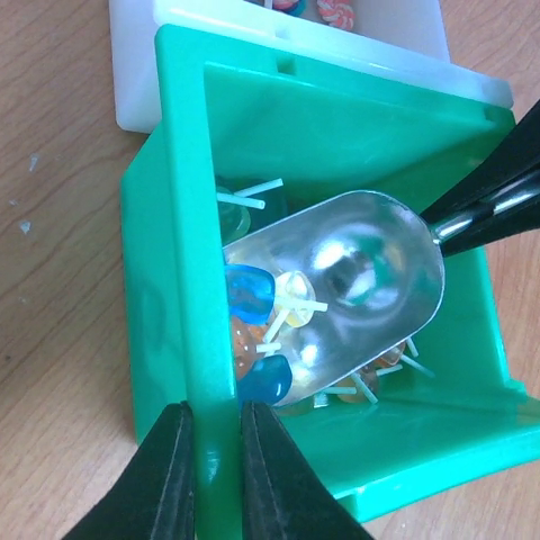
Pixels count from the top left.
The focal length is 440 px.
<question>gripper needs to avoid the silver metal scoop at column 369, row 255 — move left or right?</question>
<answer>left</answer>
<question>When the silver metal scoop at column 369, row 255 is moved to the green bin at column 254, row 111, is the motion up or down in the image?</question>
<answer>up</answer>
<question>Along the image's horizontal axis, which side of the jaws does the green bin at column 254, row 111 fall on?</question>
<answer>right</answer>
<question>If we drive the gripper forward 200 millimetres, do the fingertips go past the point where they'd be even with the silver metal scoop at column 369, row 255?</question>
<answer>yes</answer>
